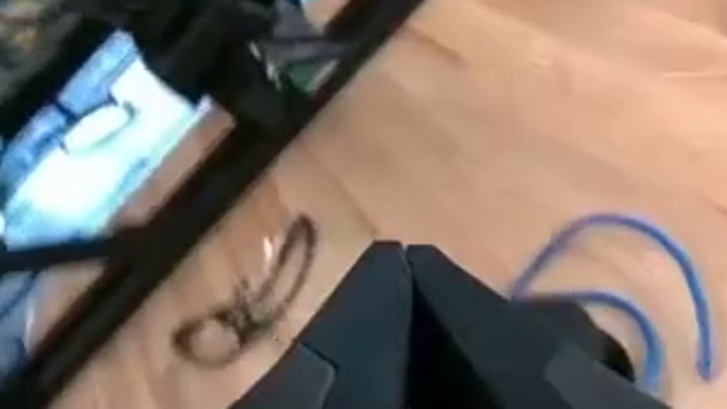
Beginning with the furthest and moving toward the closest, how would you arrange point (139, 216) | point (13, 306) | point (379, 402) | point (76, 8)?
point (13, 306) → point (139, 216) → point (76, 8) → point (379, 402)

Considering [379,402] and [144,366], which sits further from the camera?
[144,366]

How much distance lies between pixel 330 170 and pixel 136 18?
0.614 ft

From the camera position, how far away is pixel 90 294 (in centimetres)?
72.6

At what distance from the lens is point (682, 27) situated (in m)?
0.46

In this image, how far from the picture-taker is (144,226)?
0.68 metres

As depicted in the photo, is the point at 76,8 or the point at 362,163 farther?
the point at 362,163

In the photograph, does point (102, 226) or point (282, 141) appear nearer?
point (282, 141)

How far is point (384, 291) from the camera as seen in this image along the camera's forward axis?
0.09 meters

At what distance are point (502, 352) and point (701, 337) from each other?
0.31m

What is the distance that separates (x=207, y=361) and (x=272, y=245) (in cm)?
9.9

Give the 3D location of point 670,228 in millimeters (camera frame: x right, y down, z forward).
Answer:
(150, 11, 391)

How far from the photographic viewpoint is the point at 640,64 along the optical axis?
1.514 ft

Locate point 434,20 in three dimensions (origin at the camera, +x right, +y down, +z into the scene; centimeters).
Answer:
(5.8, -15.1, 63.5)

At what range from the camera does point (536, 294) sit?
0.42 m

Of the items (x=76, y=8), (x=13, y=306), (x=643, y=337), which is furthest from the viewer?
(x=13, y=306)

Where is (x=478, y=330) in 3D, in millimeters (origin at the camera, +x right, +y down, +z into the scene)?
(11, 12, 77)

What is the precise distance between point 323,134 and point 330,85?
0.153 feet

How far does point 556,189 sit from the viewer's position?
1.486 feet

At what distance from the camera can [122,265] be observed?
2.317ft

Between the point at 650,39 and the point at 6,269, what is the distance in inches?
20.34

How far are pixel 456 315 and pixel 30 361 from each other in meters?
0.74

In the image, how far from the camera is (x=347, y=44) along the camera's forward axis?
0.67 m
